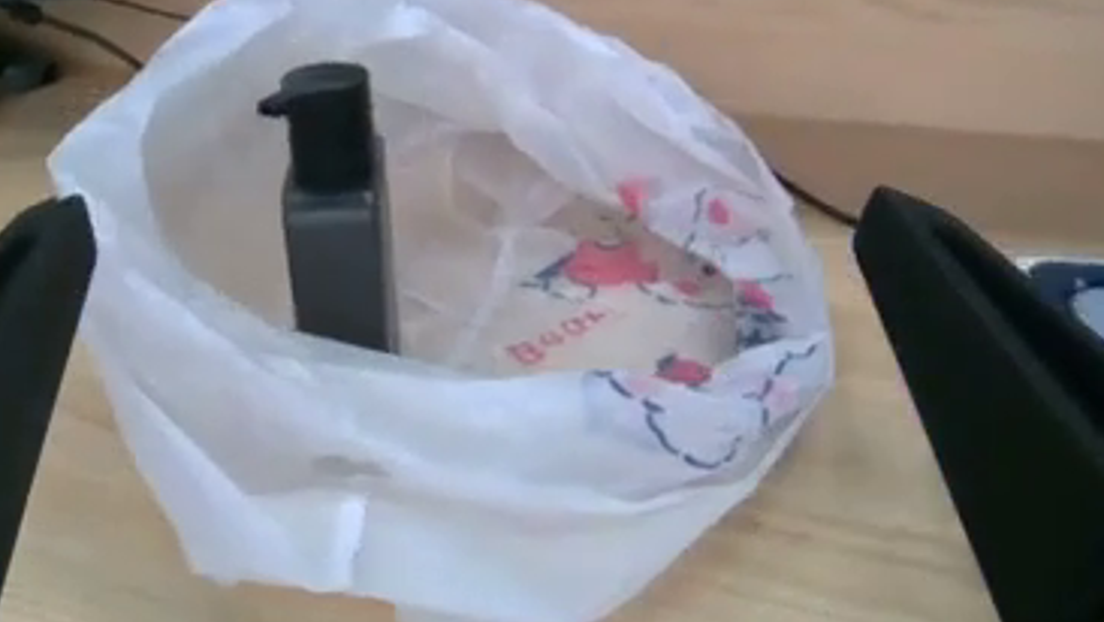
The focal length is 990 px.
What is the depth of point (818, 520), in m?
0.34
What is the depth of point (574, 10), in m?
0.65
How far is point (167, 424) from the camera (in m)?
0.31
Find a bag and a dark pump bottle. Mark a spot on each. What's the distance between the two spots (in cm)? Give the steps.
Bag: at (478, 478), depth ≈ 31.7 cm
Dark pump bottle: at (336, 218), depth ≈ 34.5 cm
Difference across the image ≈ 9.6 cm
Depth difference = 34.5 − 31.7 = 2.8 cm
Straight-line distance = √(difference across the image² + depth difference²) = √(9.6² + 2.8²) = 10.0 cm
